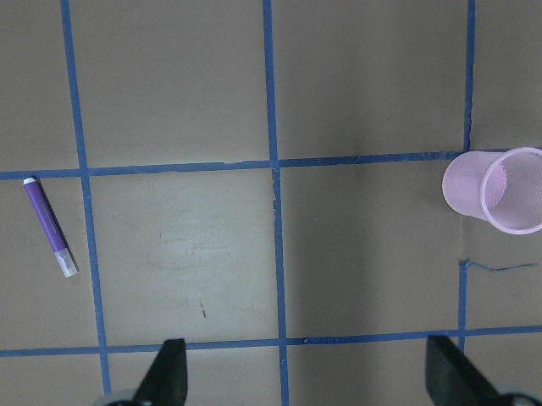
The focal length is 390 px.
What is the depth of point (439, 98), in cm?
48.3
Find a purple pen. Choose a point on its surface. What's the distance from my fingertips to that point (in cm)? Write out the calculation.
Where the fingertips would meet: pixel (303, 345), depth: about 16.0 cm
Purple pen: pixel (36, 194), depth: about 49.4 cm
Ahead = object depth - fingertip depth = 49.4 - 16.0 = 33.4 cm
Right of the fingertips: about -31.0 cm
Down from the fingertips: about -7.0 cm
Distance = sqrt(ahead^2 + right^2 + down^2) = sqrt(33.4^2 + (-31.0)^2 + (-7.0)^2) = 46.1 cm
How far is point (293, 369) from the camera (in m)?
0.532
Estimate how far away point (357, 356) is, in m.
0.529
